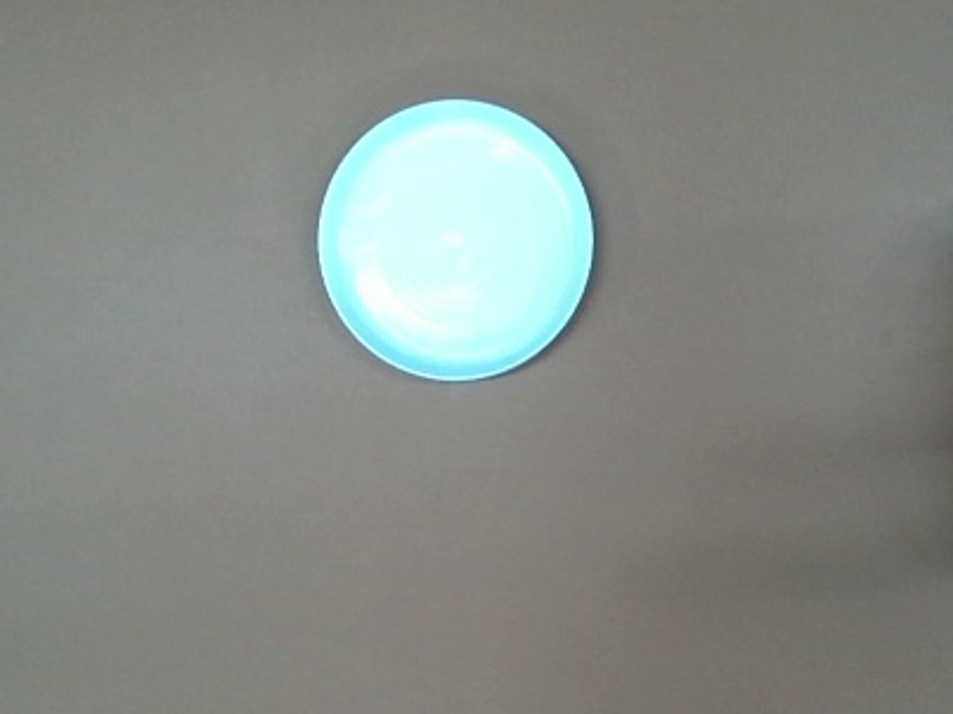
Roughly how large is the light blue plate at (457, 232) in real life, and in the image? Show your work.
Real size: about 18.5 cm
Opposite edges: (456, 100), (456, 379)
Size in pixels = 379 - 100 = 279 px
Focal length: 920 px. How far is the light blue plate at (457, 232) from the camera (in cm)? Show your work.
Distance = focal length * real size / size in pixels = 920 * 18.5 / 279 = 61.0 cm
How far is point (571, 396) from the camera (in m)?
0.639
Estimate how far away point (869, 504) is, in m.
0.637
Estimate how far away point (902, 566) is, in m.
0.640
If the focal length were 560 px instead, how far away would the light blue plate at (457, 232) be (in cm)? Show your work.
Distance = focal length * real size / size in pixels = 560 * 18.5 / 279 = 37.1 cm
